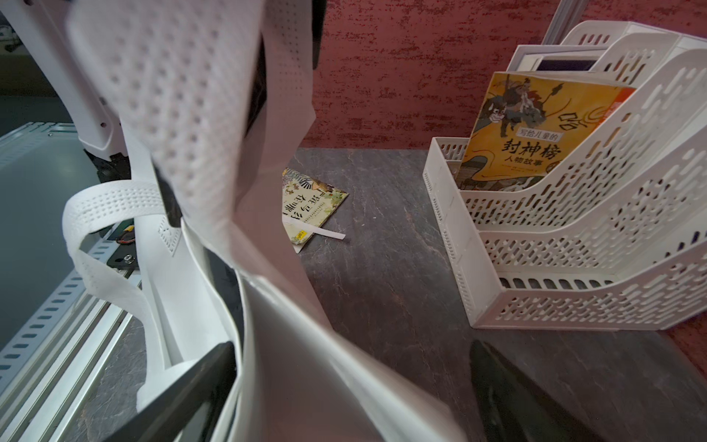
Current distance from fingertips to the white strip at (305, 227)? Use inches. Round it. 14 inches.
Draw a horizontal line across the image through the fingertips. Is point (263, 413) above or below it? Below.
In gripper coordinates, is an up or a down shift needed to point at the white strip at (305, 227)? Down.
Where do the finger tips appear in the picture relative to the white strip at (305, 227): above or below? Below.
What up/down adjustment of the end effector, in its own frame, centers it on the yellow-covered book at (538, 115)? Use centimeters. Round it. 5 centimeters up.
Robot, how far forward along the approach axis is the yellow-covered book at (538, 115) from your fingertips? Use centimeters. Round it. 30 centimeters.
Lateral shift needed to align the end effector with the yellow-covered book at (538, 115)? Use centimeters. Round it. 25 centimeters right.
